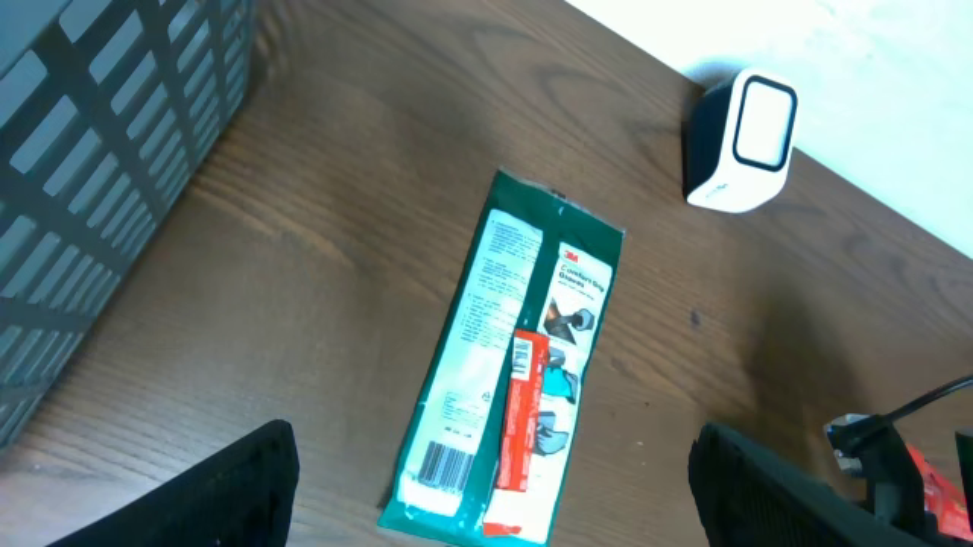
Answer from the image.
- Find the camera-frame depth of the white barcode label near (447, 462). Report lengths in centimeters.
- 37 centimeters
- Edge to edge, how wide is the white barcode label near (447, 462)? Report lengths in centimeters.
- 4 centimeters
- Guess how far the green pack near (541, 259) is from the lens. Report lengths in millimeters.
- 431 millimeters
